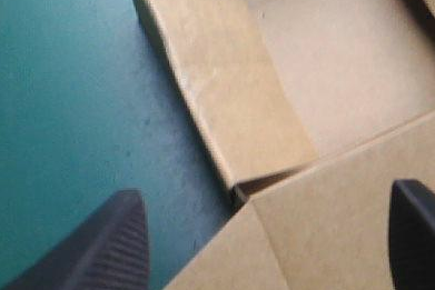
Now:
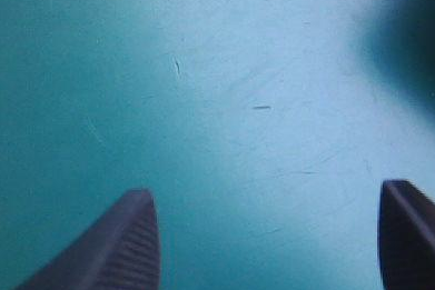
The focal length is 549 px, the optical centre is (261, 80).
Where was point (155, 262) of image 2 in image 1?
on the gripper
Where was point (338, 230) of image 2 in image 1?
out of view
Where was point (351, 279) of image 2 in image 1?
out of view
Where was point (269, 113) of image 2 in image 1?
out of view
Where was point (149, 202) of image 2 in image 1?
on the gripper
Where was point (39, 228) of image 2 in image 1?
out of view
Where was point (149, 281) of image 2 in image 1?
on the gripper
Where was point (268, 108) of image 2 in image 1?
out of view
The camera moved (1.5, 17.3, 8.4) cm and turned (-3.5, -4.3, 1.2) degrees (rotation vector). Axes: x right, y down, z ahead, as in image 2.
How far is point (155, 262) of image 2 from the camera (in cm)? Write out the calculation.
Same point in image 1: it moves with the camera, so can't triangulate
Depth ~ 11.6 cm
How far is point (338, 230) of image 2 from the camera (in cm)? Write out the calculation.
Same point in image 1: out of view, so can't triangulate
Depth ~ 26.7 cm
